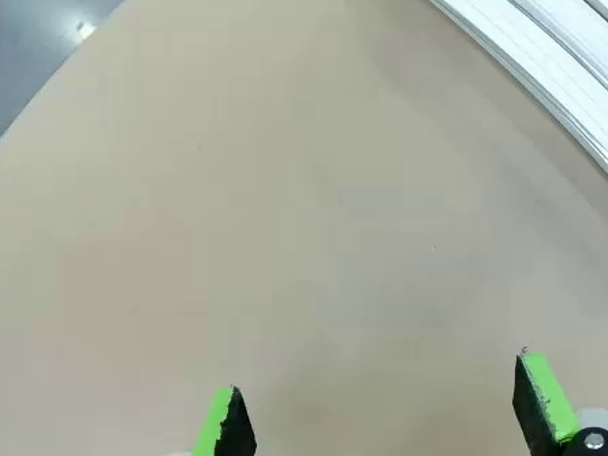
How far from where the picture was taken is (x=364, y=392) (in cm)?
24.2

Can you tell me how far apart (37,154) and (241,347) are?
0.208 meters

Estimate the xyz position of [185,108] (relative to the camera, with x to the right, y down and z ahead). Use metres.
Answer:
(-0.073, -0.073, 0.291)

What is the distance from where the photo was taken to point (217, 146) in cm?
28.1

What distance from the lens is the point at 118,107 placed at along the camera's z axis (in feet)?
1.006

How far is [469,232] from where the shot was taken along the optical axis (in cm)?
23.7

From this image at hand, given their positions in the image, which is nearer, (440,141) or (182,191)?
(440,141)

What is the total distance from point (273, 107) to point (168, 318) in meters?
0.135

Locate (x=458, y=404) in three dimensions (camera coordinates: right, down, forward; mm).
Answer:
(76, 88, 228)

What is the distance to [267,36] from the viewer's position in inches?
11.11

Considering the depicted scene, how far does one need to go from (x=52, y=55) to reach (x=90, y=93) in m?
1.496

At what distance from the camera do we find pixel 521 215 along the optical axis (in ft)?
0.757

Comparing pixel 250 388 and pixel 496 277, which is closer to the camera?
pixel 496 277

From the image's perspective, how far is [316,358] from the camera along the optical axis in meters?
0.250

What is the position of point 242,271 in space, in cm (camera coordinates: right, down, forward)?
(-3.4, 2.3, 26.8)

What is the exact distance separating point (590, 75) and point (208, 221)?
22.5 cm

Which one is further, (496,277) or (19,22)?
(19,22)

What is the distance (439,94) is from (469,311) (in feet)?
0.374

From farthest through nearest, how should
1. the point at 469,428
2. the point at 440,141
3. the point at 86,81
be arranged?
the point at 86,81
the point at 440,141
the point at 469,428

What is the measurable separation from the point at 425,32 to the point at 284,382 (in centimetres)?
20.6

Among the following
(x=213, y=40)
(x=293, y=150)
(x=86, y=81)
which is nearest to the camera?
(x=293, y=150)

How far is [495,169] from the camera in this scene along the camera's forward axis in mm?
237

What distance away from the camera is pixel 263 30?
284mm
